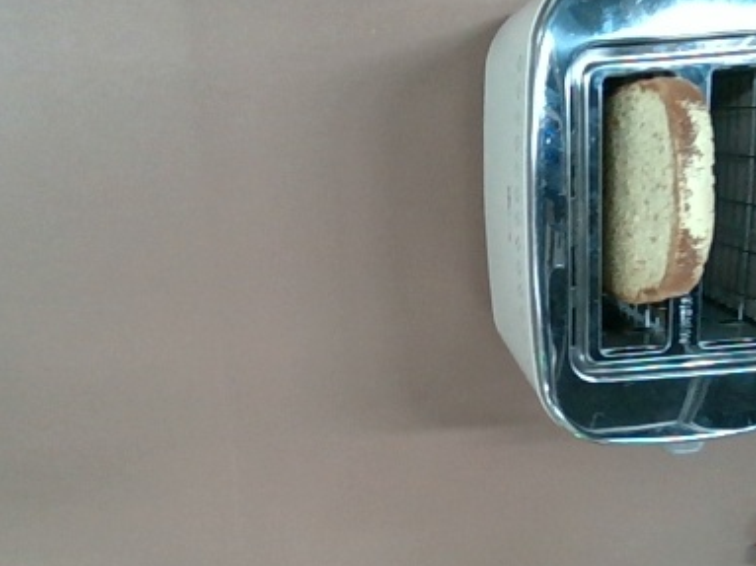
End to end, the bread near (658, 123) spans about 10.3 centimetres.
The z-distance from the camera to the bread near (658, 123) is 34.8 centimetres.
